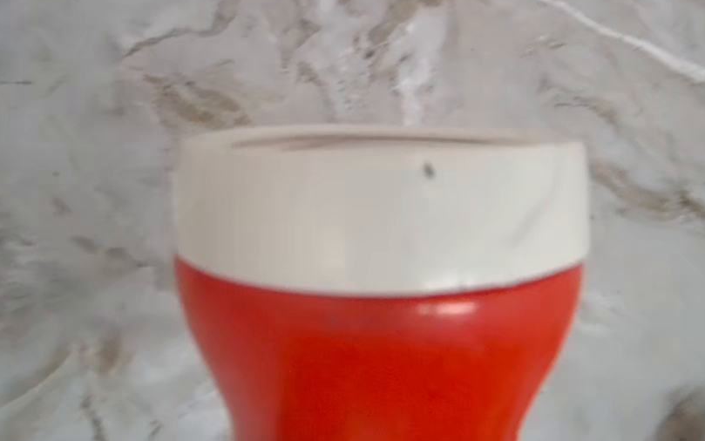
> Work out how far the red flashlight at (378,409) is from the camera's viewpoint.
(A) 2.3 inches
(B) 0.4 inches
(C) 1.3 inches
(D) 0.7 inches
A
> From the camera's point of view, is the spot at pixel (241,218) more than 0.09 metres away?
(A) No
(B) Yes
A
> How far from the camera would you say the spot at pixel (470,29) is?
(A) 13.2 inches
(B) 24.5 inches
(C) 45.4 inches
A
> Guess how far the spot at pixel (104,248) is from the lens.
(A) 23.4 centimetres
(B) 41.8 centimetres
A
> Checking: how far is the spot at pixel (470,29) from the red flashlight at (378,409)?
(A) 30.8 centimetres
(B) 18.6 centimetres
A
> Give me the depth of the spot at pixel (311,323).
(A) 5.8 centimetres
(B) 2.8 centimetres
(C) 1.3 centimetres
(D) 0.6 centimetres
A
